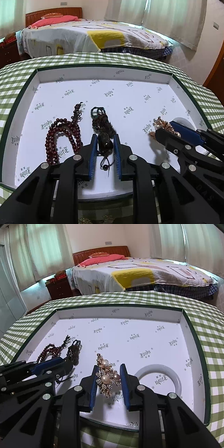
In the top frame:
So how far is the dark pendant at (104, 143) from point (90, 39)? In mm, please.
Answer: 381 millimetres
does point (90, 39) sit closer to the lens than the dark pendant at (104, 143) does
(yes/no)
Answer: No
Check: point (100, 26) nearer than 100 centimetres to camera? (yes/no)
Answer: Yes
